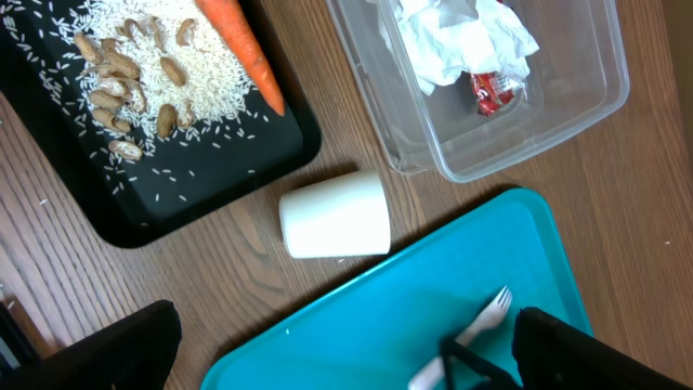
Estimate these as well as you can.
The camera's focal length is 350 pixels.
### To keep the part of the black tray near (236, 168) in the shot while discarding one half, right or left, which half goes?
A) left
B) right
B

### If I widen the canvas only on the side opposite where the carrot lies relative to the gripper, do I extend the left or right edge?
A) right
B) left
A

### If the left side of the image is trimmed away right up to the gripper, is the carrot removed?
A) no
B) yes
B

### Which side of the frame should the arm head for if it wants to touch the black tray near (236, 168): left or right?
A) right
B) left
B

